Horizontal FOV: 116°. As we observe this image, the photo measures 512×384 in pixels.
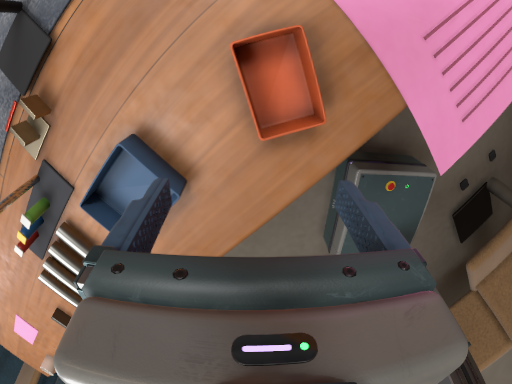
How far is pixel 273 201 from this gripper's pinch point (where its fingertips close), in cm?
26.0

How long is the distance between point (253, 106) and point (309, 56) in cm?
11.0

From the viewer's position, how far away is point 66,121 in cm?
33.5

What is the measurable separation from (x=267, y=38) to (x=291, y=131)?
0.134 metres

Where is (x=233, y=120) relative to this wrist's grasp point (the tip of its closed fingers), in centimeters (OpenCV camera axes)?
(-3.2, -10.4, 19.2)

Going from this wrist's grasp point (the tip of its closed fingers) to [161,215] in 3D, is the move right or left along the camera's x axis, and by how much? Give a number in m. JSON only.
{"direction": "left", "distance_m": 0.054}

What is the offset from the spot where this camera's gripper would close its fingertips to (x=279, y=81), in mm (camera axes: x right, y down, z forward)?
(34, -154, 164)

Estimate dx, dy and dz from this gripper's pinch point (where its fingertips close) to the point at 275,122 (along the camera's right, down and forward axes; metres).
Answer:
(0.029, -0.101, 0.192)

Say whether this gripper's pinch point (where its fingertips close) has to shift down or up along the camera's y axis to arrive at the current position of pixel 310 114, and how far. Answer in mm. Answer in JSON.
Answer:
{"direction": "up", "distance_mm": 113}

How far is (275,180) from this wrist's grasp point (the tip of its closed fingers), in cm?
24.2

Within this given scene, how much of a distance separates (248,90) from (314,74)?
98mm

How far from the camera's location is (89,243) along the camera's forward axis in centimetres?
44.5

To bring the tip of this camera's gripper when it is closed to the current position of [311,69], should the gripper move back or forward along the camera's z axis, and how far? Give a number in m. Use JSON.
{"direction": "forward", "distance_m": 0.115}

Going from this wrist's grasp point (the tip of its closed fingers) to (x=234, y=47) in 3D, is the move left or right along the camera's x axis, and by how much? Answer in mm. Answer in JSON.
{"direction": "left", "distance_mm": 27}

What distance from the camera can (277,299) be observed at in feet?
0.204

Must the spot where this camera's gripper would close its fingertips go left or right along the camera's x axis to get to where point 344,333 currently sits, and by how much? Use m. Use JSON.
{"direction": "right", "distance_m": 0.022}

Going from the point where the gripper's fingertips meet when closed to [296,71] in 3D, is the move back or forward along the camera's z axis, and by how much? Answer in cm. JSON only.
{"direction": "forward", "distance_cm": 15.8}

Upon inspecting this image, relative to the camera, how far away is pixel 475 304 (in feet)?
3.590

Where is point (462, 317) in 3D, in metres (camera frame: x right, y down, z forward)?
(1.350, 0.821, 1.116)

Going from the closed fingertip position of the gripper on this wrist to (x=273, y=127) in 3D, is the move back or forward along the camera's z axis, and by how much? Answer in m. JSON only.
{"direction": "forward", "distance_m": 0.185}
